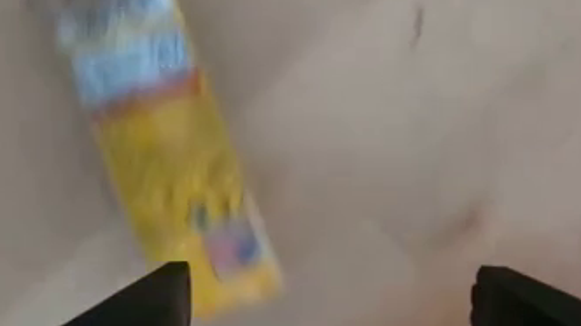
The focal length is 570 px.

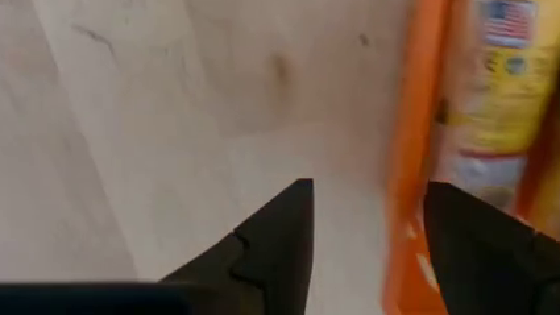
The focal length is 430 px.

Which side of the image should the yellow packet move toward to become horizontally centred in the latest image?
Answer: Left.
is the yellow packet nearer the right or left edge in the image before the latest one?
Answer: Left.
